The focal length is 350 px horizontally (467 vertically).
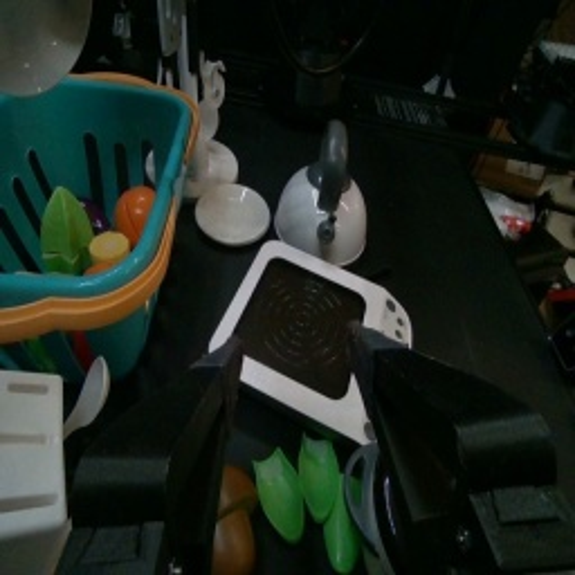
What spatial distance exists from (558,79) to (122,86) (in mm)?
695

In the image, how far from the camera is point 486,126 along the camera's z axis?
728mm

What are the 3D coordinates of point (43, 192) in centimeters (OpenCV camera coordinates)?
(-26.6, -8.0, 37.9)

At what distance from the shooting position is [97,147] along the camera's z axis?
0.391m

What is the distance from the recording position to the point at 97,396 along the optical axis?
0.851 ft

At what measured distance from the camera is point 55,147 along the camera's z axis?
37.6cm

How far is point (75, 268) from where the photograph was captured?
32.1 centimetres

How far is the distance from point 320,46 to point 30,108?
0.444 meters

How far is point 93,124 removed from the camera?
0.379 m

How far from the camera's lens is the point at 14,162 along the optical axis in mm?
347

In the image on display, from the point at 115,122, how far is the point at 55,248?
129 millimetres

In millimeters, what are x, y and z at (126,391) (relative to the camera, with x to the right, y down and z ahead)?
(-149, 71, 323)

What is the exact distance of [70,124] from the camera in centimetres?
37.4

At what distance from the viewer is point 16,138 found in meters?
0.345

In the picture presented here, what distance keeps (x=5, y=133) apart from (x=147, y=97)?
0.436 feet

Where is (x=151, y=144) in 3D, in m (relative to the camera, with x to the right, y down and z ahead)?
(-0.154, -0.123, 0.394)
